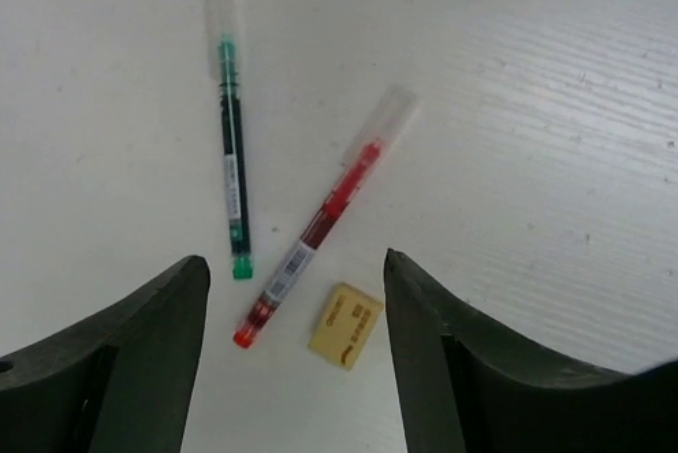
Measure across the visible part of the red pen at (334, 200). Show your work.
True size ~ 13.9 cm
Endpoints: (239, 344), (407, 91)
Size in pixels = sqrt((407 - 239)**2 + (344 - 91)**2) = 304 px
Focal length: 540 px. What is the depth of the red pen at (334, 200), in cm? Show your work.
Depth = focal length * true size / size in pixels = 540 * 13.9 / 304 = 24.7 cm
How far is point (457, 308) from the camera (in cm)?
10.1
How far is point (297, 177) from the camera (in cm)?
25.3
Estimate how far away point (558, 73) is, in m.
0.230
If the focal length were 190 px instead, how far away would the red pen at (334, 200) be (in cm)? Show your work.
Depth = focal length * true size / size in pixels = 190 * 13.9 / 304 = 8.7 cm
